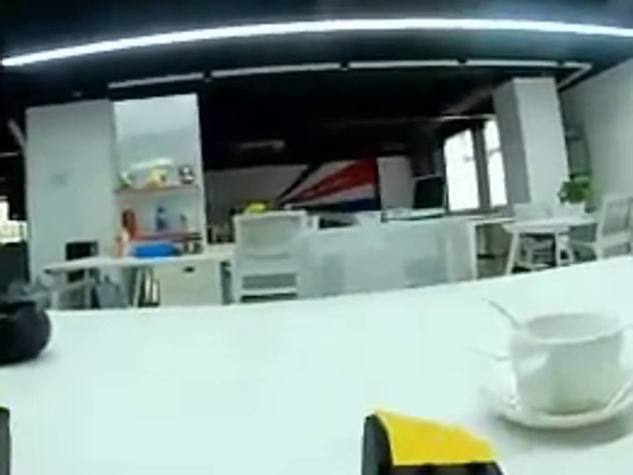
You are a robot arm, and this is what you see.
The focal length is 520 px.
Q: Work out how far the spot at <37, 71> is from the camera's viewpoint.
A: approx. 403.4 cm
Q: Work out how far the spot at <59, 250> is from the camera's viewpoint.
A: approx. 493.4 cm
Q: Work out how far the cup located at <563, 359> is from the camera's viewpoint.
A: approx. 33.3 cm
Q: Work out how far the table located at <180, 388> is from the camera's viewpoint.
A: approx. 51.7 cm
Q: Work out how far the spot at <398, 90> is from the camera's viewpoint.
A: approx. 578.3 cm
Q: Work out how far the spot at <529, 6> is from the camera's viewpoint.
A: approx. 390.3 cm
